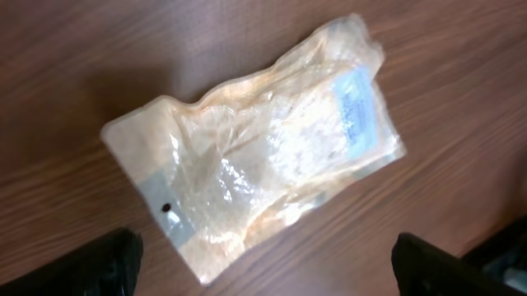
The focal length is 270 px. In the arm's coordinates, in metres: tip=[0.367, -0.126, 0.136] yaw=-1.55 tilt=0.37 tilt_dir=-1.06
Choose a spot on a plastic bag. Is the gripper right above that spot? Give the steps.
Plastic bag: at (236, 159)
Going straight down, the gripper lands at: (210, 147)
Error right in the image: about 0.020 m
Error up in the image: about -0.011 m
Image right, in the arm's axes = (cos(yaw), sin(yaw)) = (cos(-1.55), sin(-1.55)) = (0.021, -1.000)
Image up, in the arm's axes = (-sin(yaw), cos(yaw)) = (1.000, 0.021)
Move = error right * image right + error up * image up = 0.020 * (0.021, -1.000) + (-0.011) * (1.000, 0.021) = (-0.011, -0.020) m
Goal = tip + move = (0.367, -0.126) + (-0.011, -0.020) = (0.356, -0.146) m
Distance to move = sqrt((-0.011)^2 + (-0.020)^2) = 0.023 m
Lined up (within 0.02 m)? 0.023 >= 0.02, so no
